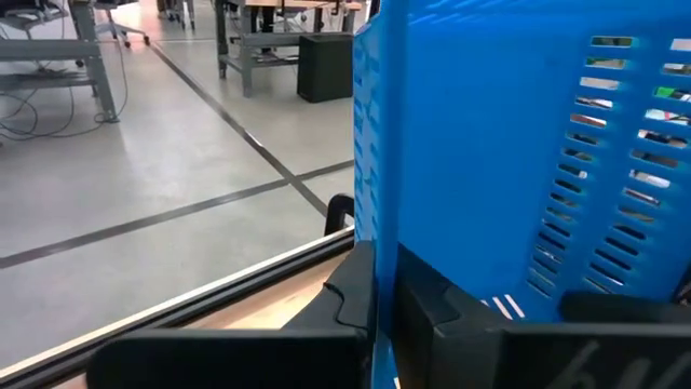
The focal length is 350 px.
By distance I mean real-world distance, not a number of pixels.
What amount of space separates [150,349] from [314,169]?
94.76 inches

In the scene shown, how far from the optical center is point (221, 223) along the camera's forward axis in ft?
6.087

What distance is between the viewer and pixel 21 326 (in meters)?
1.266

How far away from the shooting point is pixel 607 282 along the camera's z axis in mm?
197

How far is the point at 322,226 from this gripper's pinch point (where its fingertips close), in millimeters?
1821

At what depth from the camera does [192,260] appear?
161.3 cm

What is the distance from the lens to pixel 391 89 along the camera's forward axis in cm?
7.1

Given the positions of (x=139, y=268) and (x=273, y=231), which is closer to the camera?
(x=139, y=268)

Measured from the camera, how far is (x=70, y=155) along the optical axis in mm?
2212

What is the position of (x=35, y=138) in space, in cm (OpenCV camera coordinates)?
(-209.6, -39.0, 231.6)

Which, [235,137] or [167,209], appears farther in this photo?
[235,137]

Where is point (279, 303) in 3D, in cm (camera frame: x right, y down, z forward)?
(-8.7, 13.3, 43.9)

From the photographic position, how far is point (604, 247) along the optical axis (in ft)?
0.653

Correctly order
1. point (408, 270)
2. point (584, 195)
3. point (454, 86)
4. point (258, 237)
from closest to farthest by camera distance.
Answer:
point (408, 270) → point (454, 86) → point (584, 195) → point (258, 237)

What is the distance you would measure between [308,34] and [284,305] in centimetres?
332.2

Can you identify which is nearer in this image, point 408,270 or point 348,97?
point 408,270

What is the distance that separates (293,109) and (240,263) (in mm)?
1953

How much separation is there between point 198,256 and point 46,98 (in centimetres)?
239.7

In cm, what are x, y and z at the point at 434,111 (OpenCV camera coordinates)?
(4.7, -4.6, 19.0)

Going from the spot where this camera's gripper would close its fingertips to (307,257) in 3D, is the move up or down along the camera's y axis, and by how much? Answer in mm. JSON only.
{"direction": "down", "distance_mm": 66}

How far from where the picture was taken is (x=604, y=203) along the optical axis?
0.649 feet

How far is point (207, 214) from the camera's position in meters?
1.902

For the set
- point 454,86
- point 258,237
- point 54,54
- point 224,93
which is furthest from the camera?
point 224,93

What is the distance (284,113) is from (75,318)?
223.9 cm

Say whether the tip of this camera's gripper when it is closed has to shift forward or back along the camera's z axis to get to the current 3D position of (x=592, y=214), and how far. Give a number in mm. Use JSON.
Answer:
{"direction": "forward", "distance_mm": 95}

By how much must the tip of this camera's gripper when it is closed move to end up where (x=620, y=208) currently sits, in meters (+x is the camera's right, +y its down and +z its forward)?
(0.140, -0.013, 0.081)

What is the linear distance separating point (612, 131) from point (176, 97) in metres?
3.521
